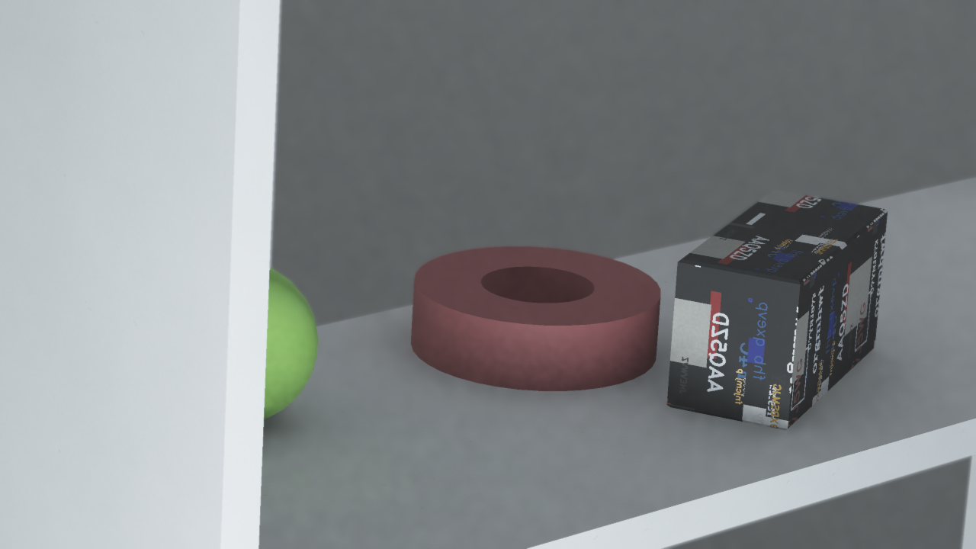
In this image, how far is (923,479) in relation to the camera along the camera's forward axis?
3.630 meters

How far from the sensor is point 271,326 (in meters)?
0.932

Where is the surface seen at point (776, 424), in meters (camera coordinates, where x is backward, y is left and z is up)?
(-0.971, -0.077, -0.040)

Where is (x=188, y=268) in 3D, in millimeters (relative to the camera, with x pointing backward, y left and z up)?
(-807, 67, 1)

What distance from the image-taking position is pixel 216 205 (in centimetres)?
79.5

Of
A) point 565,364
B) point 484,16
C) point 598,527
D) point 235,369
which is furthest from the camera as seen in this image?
point 484,16

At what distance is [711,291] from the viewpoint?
969 mm

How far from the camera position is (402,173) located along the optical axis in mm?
3839

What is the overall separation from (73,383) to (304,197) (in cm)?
306.1

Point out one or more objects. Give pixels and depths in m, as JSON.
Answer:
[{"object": "box", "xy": [776, 308], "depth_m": 0.962}]

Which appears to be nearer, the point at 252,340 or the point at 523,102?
the point at 252,340

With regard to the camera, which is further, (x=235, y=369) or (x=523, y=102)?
(x=523, y=102)

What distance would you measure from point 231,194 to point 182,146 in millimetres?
19

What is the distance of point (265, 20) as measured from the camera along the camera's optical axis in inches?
30.80

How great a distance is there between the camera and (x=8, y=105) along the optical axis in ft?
2.791

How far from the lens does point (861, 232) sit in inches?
39.53

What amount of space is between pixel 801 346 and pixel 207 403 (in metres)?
0.216

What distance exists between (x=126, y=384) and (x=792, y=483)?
0.199m
